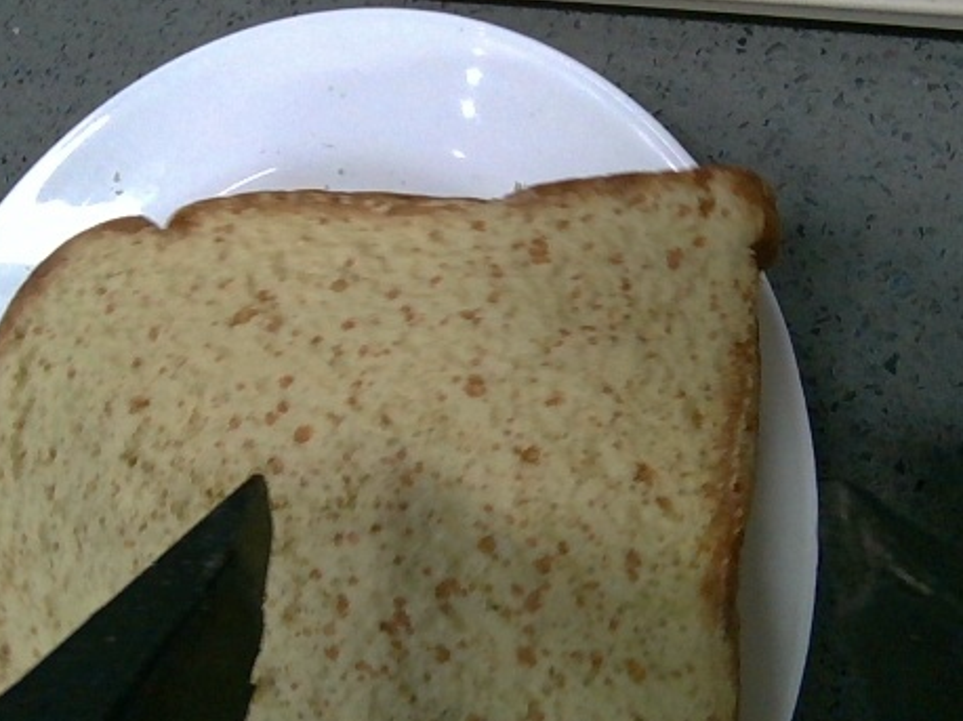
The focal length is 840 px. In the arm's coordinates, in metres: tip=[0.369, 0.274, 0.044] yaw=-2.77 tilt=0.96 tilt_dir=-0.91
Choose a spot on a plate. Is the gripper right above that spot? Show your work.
Plate: pixel (364, 97)
Where the gripper would land: (584, 525)
Gap right in the image ≈ -0.053 m
Gap up in the image ≈ 0.102 m
Image right, in the arm's axes = (cos(yaw), sin(yaw)) = (cos(-2.77), sin(-2.77)) = (-0.932, -0.363)
Image up, in the arm's axes = (-sin(yaw), cos(yaw)) = (0.363, -0.932)
Move = gap right × image right + gap up × image up = -0.053 × (-0.932, -0.363) + 0.102 × (0.363, -0.932) = (0.086, -0.076) m
Target = tip + move = (0.369, 0.274) + (0.086, -0.076) = (0.455, 0.198) m
Length of the move = √(0.086² + (-0.076)²) = 0.115 m
Lined up (within 0.02 m)? 0.115 ≥ 0.02, so no
